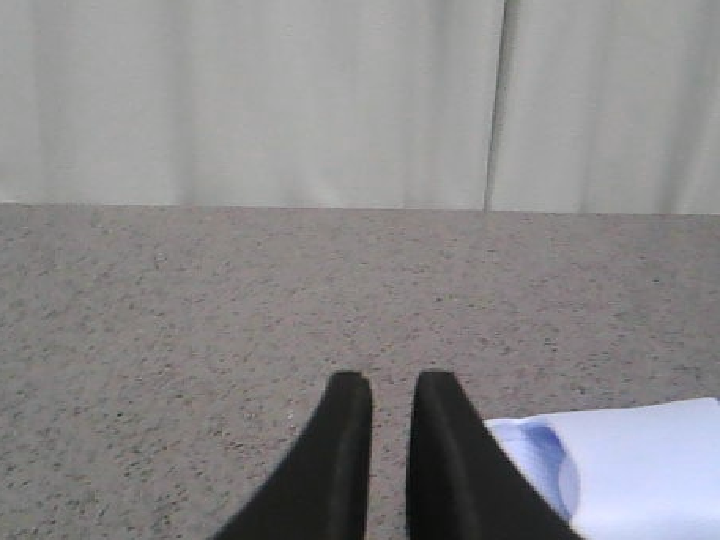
For this photo, is the spot at [230, 246] or the slippers at [709, 491] closer to the camera?
The slippers at [709, 491], it seems.
Out of the spot at [604, 73] and the spot at [180, 5], which one is the farther away?
The spot at [604, 73] sits farther back.
Determine whether the spot at [87, 241] is located at a distance greater than 100 cm from the camera. Write 1 for yes and 0 for no.
0
Tell me the distance between the spot at [87, 241] and the slippers at [709, 491]. Round it.
My estimate is 42 cm.
distance from camera to the spot at [593, 96]? Round it.
The spot at [593, 96] sits about 66 cm away.
Is the spot at [273, 82] more distant from the camera than 110 cm? Write 1 for yes and 0 for no.
0
